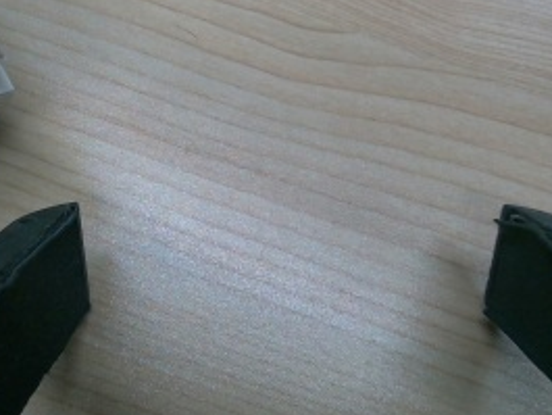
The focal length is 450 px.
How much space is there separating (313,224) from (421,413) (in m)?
0.05

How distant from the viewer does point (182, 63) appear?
121mm

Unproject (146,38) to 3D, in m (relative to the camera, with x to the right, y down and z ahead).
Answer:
(-0.036, -0.047, 0.123)

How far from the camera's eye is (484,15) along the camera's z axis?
0.14 m

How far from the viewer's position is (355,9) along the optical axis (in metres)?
0.13

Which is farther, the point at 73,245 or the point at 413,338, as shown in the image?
the point at 413,338

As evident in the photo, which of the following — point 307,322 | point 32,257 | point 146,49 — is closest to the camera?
point 32,257

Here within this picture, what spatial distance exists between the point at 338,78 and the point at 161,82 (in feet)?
0.16

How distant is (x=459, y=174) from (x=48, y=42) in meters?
0.12

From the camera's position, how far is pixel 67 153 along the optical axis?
4.31 inches

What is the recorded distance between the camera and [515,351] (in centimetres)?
10.2

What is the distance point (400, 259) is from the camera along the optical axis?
0.11 m

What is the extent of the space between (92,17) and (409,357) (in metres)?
0.12

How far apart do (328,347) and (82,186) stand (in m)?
0.07

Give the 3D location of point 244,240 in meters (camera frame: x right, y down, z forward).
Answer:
(-0.007, 0.008, 0.106)

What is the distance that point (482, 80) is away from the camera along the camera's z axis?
0.416ft

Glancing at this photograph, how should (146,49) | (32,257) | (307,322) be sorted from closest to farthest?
(32,257)
(307,322)
(146,49)

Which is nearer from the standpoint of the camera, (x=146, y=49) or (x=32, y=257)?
(x=32, y=257)

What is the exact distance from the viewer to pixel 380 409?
96 millimetres

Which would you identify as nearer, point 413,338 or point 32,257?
point 32,257

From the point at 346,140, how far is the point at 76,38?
0.08 m

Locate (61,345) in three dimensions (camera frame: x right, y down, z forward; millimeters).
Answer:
(-37, 24, 76)

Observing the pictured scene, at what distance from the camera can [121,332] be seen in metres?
0.10
